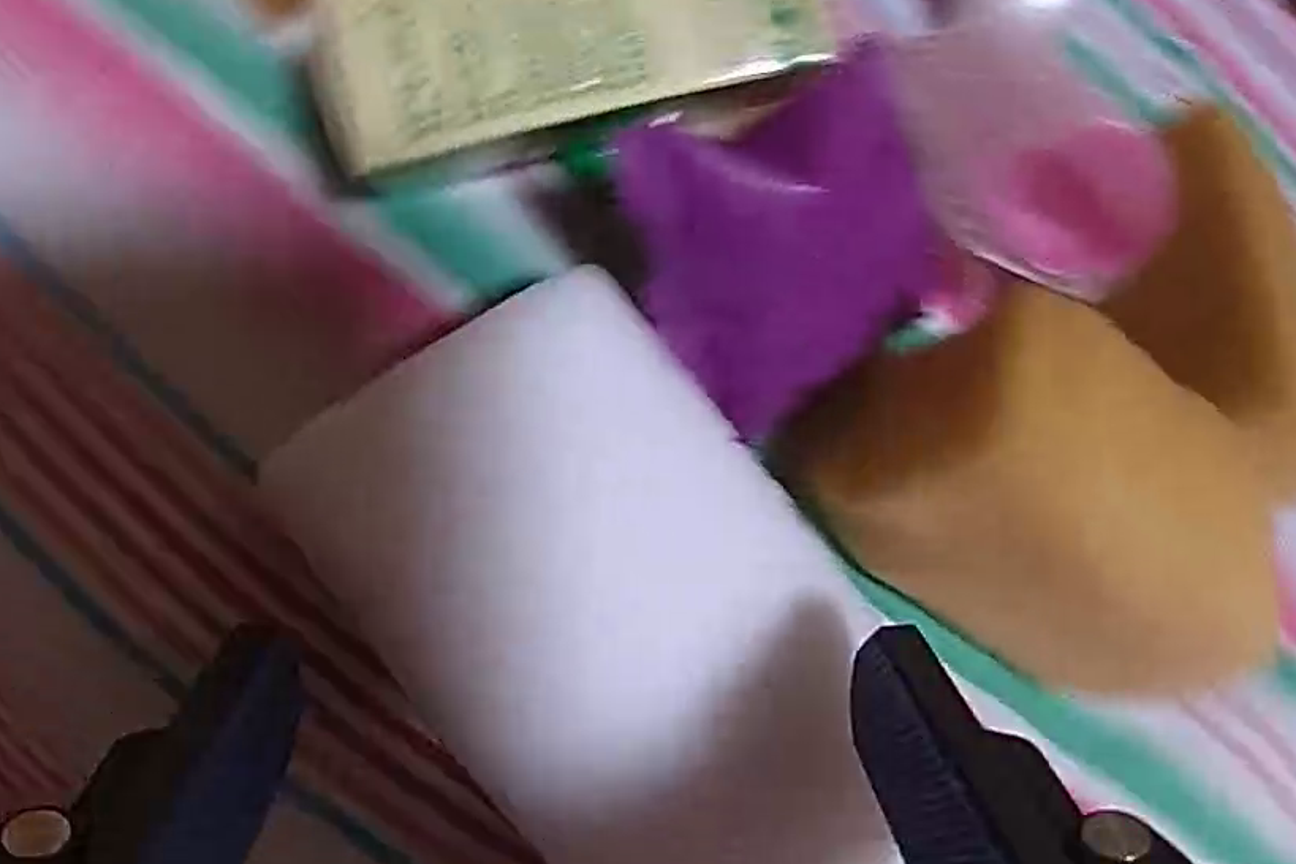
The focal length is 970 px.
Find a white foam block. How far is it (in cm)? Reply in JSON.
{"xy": [535, 516], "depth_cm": 11.3}
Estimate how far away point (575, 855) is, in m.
0.108
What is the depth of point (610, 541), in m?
0.114
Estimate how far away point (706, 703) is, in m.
0.110
